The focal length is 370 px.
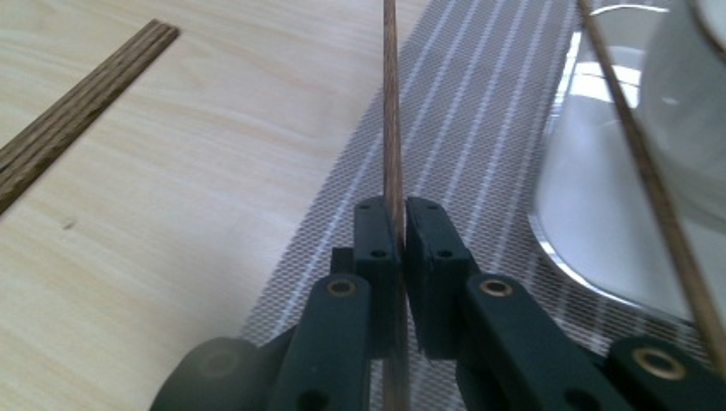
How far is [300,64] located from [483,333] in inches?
6.85

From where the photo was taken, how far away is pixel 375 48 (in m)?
0.200

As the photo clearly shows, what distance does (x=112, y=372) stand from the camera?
128mm

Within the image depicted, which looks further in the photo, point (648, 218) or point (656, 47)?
point (648, 218)

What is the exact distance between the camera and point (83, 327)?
136 mm

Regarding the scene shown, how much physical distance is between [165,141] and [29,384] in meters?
0.106

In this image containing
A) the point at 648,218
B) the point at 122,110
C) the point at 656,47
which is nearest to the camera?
the point at 656,47

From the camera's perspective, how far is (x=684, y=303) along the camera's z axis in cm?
12.9

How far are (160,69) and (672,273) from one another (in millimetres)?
251

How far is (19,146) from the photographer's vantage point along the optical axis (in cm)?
17.2

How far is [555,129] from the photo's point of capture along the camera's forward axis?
6.52 inches

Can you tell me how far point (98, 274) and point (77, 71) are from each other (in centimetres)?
12.7

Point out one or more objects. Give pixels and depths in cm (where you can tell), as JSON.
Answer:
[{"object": "tray", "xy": [591, 223], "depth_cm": 14.4}, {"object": "chopstick", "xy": [392, 129]}]

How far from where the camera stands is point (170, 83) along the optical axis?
0.638ft

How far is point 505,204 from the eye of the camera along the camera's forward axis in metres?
0.151

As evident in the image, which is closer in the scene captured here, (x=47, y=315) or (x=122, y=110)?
(x=47, y=315)

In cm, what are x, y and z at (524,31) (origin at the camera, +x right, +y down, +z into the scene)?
(8.9, -9.5, 20.0)

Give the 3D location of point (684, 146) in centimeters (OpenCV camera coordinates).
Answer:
(9.9, -1.8, 11.3)
